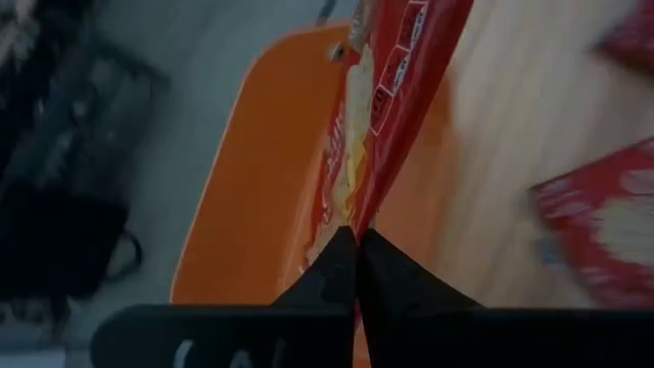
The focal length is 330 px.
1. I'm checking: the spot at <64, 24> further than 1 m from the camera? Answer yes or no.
Yes
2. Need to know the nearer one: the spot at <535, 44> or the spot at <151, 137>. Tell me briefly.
The spot at <535, 44>, it seems.
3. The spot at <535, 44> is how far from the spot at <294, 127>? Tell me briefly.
Looks like 0.23 m.
